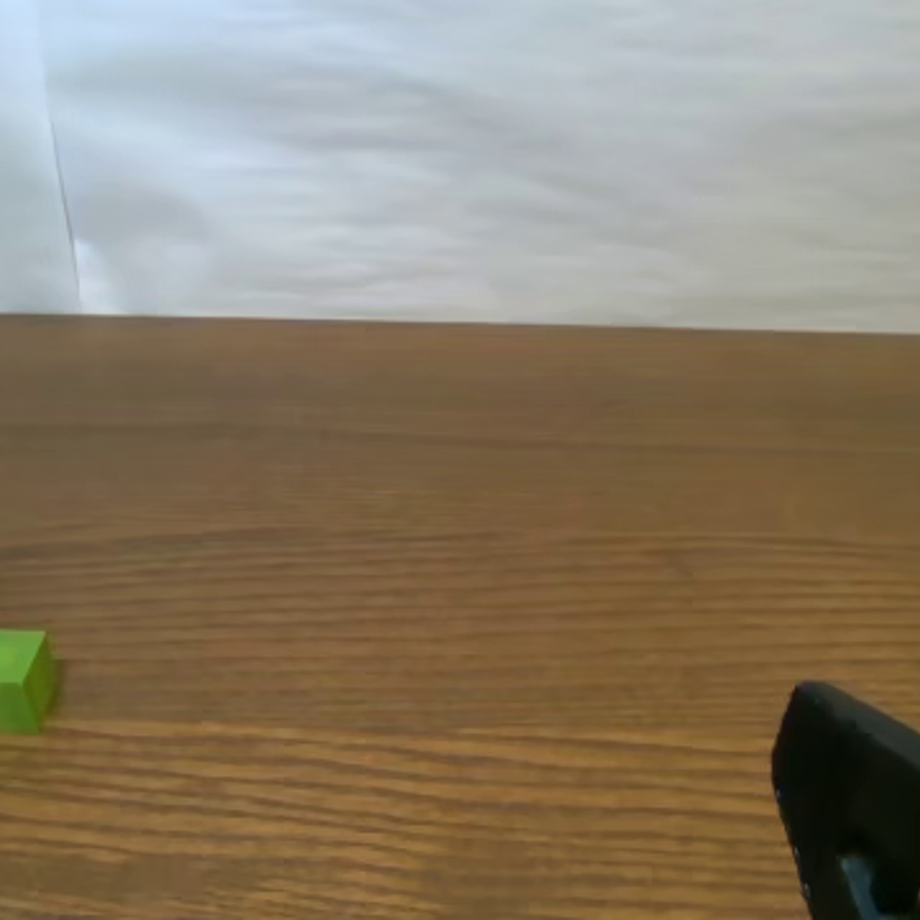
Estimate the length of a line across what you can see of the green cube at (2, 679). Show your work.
True size ~ 3.8 cm
Edges: (2, 629), (2, 732)
Size in the image = 732 - 629 = 103 px
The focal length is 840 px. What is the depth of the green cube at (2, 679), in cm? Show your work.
Distance = focal length * true size / size in the image = 840 * 3.8 / 103 = 31.0 cm
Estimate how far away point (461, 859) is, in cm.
27.1
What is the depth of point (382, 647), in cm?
35.3
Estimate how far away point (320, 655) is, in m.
0.348
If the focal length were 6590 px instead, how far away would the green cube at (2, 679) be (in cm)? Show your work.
Distance = focal length * true size / size in the image = 6590 * 3.8 / 103 = 243.1 cm
